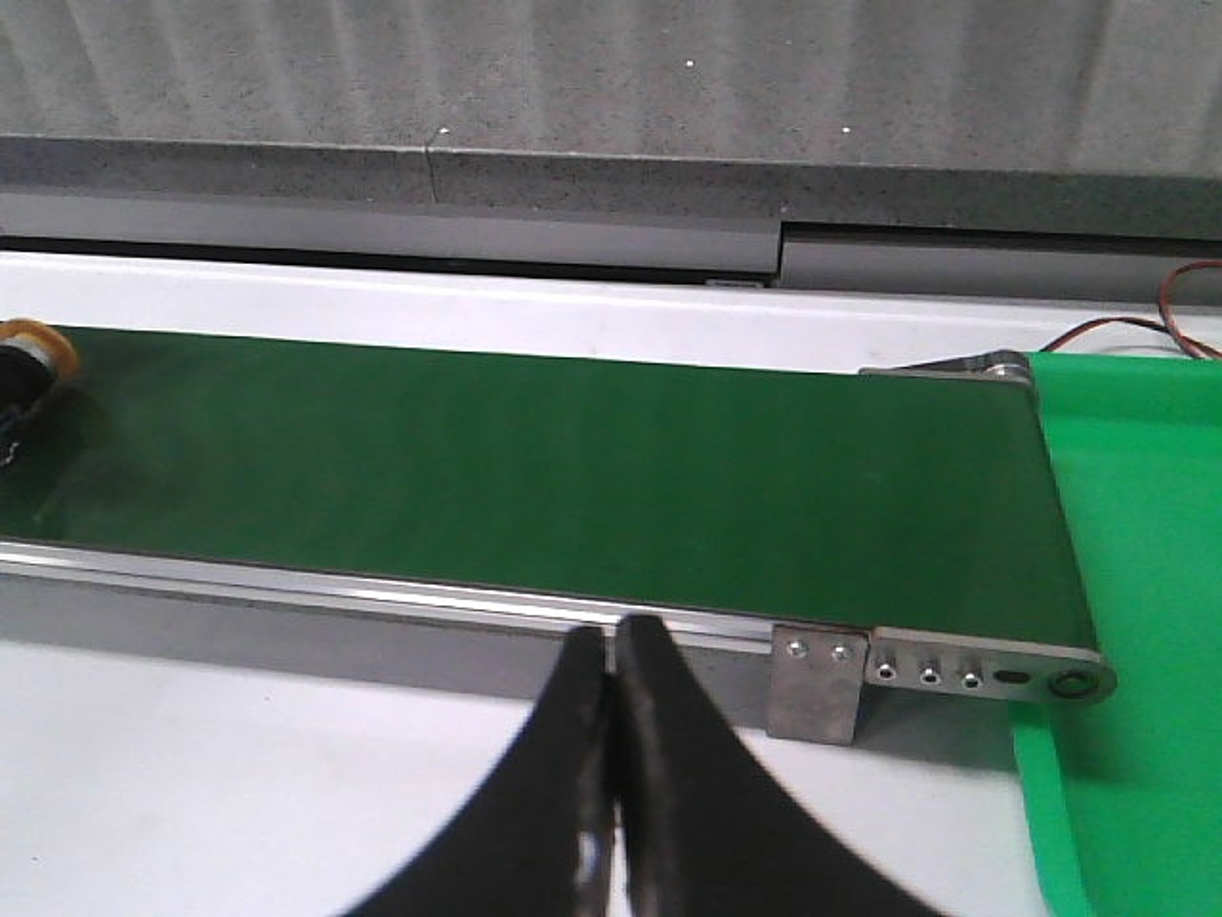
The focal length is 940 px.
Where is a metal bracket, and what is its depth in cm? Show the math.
Pixel: (820, 684)
Edges: (770, 680), (861, 688)
Size in the image = sqrt((861 - 770)**2 + (688 - 680)**2) = 91 px
Real size ~ 3.3 cm
Distance from the camera = focal length * real size / size in the image = 940 * 3.3 / 91 = 34.1 cm
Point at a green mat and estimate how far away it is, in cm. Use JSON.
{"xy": [1146, 575], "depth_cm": 43.5}
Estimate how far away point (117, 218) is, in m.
0.67
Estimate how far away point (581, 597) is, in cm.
35.5
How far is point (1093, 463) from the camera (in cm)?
49.4
